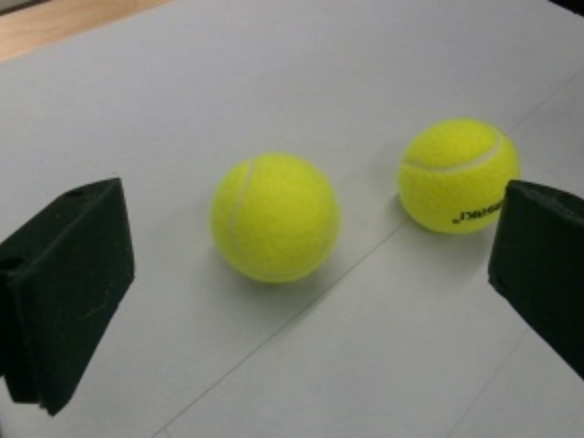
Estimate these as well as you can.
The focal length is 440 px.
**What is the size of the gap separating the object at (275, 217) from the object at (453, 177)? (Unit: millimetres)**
55 mm

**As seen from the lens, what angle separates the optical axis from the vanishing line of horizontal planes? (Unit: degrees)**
52°

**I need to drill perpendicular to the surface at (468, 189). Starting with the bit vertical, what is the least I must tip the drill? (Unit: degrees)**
56°

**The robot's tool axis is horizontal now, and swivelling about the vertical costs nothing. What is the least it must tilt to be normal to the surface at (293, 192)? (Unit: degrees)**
72°

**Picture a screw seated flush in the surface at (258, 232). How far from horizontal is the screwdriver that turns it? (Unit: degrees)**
42°

